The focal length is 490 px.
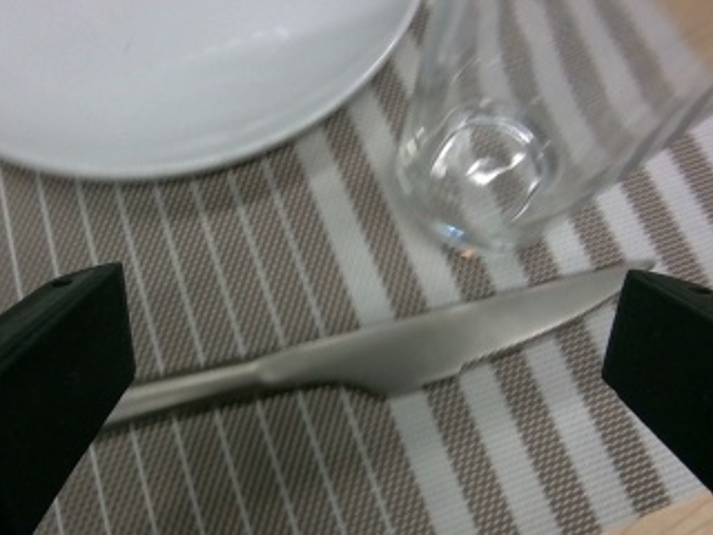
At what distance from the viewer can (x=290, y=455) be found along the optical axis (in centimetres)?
14.3

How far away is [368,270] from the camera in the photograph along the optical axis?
0.160m

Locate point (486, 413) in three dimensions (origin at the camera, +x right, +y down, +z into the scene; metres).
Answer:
(0.039, 0.044, 0.150)

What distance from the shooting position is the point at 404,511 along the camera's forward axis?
0.141m

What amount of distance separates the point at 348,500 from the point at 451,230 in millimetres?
90

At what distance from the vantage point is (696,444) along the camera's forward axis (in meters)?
0.075

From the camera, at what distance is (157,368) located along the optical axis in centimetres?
14.7

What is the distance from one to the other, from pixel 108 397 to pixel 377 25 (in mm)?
149

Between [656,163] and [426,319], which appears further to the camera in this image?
[656,163]

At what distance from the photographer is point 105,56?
0.563ft

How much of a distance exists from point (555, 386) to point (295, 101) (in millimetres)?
123

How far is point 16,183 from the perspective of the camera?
16.1cm

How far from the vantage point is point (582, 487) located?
14.6 centimetres

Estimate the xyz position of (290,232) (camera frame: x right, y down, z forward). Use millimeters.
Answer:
(-22, -12, 162)

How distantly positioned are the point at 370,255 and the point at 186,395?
2.86 inches

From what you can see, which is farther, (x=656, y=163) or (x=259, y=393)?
(x=656, y=163)
